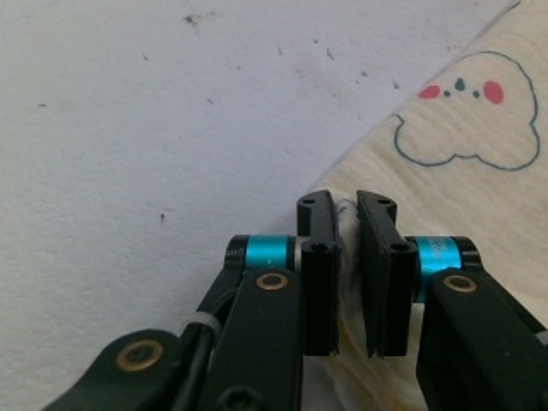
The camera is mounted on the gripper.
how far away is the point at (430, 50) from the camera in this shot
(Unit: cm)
Close to 16.1 centimetres.
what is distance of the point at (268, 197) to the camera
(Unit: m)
About 0.122 metres.
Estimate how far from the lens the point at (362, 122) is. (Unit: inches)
The depth is 5.5 inches.
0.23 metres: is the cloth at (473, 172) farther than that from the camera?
no
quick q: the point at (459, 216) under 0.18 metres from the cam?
yes
